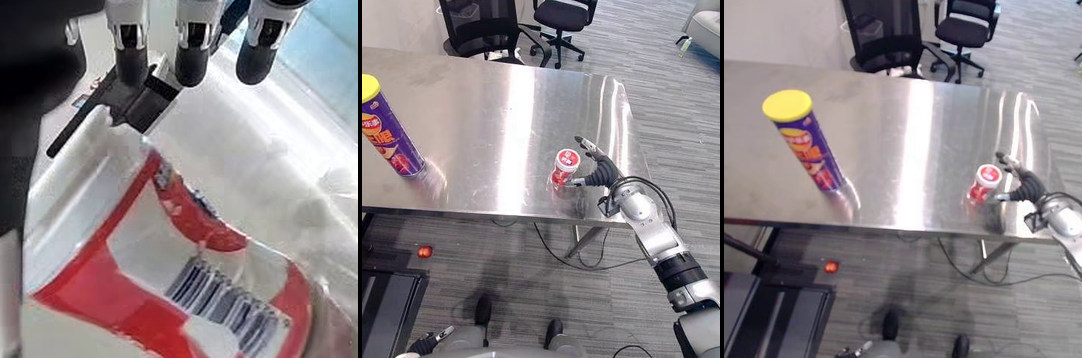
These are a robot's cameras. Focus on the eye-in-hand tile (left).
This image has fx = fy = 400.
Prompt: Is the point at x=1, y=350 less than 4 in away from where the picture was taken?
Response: Yes

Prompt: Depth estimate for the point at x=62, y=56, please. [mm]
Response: 58 mm

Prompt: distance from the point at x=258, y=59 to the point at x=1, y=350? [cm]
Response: 14.1 cm

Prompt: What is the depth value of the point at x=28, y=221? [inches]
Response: 5.5 in

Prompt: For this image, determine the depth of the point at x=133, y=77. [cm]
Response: 18.1 cm

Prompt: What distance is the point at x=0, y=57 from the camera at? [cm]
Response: 5.0 cm

